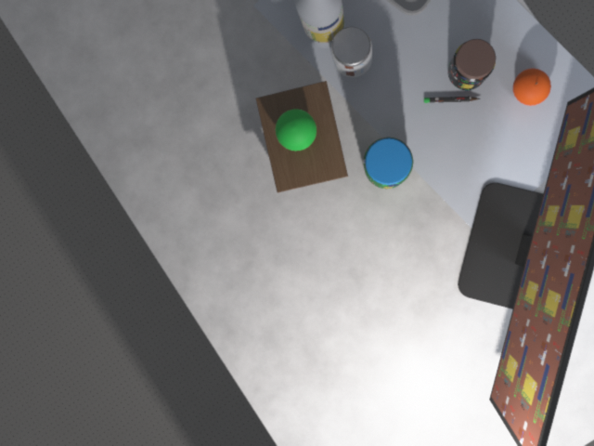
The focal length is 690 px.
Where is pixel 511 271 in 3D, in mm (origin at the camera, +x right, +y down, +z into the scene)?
(396, 90, 1256)

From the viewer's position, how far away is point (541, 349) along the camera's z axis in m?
0.923

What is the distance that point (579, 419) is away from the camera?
1.259m

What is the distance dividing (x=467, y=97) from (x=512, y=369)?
505 mm

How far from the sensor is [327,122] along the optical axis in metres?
1.206

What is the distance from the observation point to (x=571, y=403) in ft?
4.134

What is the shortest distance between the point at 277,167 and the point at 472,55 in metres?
0.385

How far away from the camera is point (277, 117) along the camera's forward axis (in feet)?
3.986

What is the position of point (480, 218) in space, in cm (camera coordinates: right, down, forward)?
(33.9, -0.8, 126.0)

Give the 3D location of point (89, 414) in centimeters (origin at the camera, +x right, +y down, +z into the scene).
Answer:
(-65.0, 60.0, 216.0)

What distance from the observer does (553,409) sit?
2.723 ft

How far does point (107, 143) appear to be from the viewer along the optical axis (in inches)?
52.98

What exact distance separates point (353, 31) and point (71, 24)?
0.566 metres

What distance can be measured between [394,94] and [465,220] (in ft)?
0.888

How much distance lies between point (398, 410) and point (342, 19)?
0.727m

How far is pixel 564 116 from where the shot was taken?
1119 millimetres

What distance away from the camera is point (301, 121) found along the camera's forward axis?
1.144 meters

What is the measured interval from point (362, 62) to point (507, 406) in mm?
615
